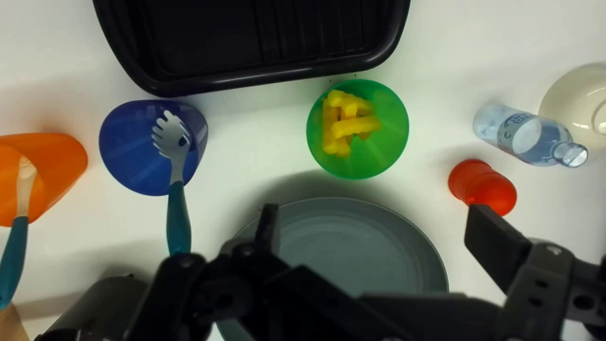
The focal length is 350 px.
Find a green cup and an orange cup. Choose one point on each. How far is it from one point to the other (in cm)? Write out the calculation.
Green cup: pixel (378, 158), depth ≈ 29.0 cm
Orange cup: pixel (57, 166), depth ≈ 30.5 cm
Offset across the image ≈ 27.9 cm
Depth offset = 30.5 - 29.0 = 1.5 cm
Total distance = √(offset across the image² + depth offset²) = √(27.9² + 1.5²) = 27.9 cm
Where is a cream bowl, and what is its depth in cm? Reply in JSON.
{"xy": [575, 101], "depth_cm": 30.8}
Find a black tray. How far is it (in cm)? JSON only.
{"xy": [255, 78], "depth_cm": 30.1}
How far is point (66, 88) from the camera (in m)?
0.34
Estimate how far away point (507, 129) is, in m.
0.28
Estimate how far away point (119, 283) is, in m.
0.38
